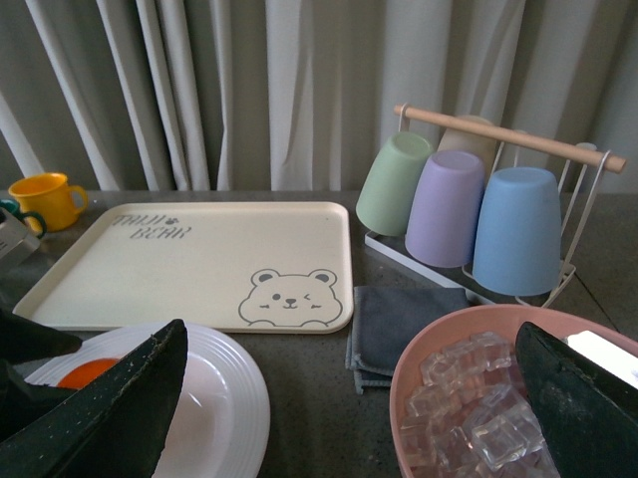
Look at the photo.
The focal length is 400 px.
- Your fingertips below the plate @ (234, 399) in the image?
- No.
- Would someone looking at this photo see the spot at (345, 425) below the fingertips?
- Yes.
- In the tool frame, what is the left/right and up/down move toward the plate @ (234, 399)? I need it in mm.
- Left: 77 millimetres, then down: 202 millimetres.
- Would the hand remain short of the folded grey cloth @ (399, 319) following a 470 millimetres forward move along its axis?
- No.
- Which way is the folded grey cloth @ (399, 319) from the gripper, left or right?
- Right.
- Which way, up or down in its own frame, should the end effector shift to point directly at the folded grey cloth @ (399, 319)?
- Down.
